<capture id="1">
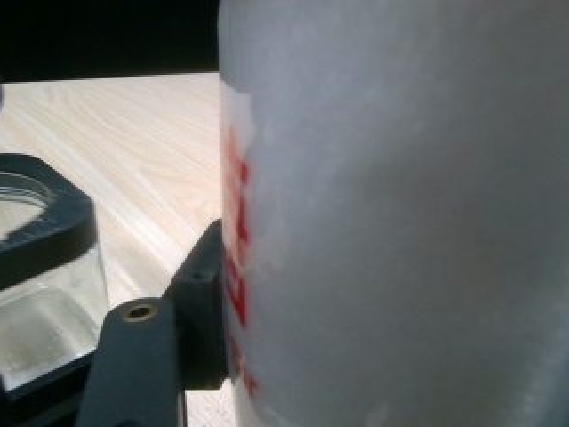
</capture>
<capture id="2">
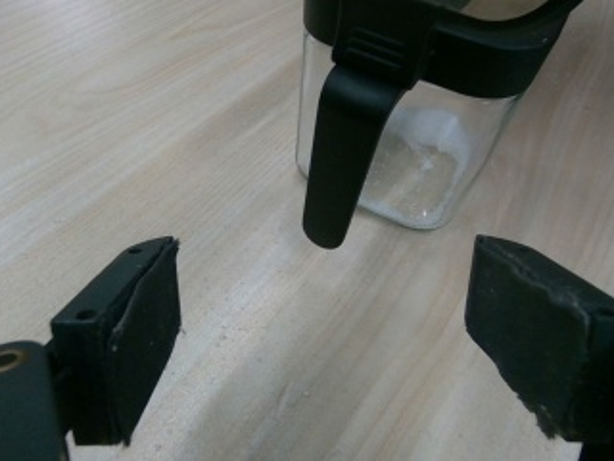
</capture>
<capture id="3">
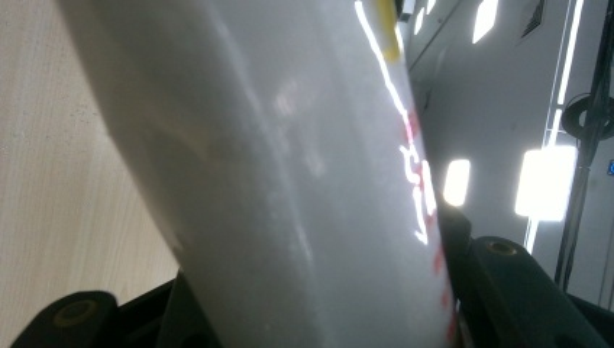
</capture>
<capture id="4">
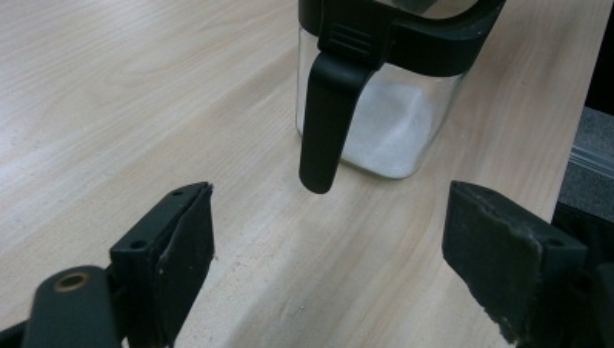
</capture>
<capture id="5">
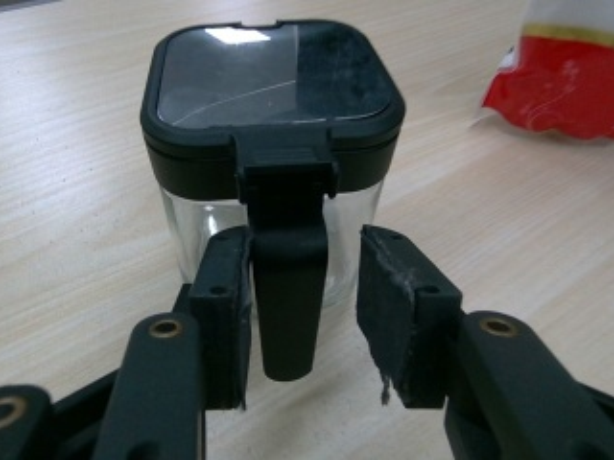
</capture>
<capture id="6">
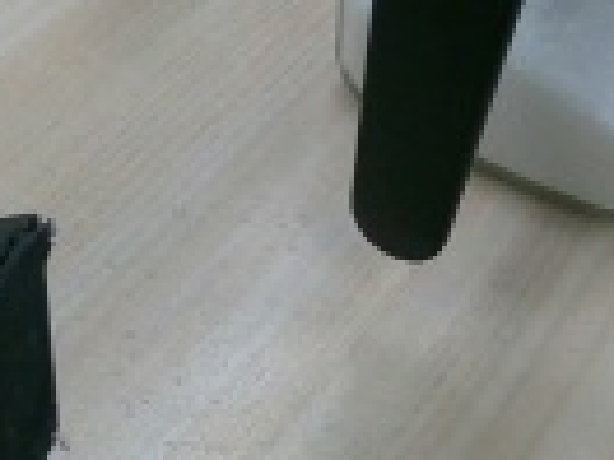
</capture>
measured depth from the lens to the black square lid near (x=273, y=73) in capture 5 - 12.3 centimeters.
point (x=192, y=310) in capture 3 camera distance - 6.3 centimeters.
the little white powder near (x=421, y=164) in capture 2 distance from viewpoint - 14.6 centimeters.
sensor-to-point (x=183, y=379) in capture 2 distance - 13.3 centimeters.
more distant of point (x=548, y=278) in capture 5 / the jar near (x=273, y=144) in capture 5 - Point (x=548, y=278) in capture 5.
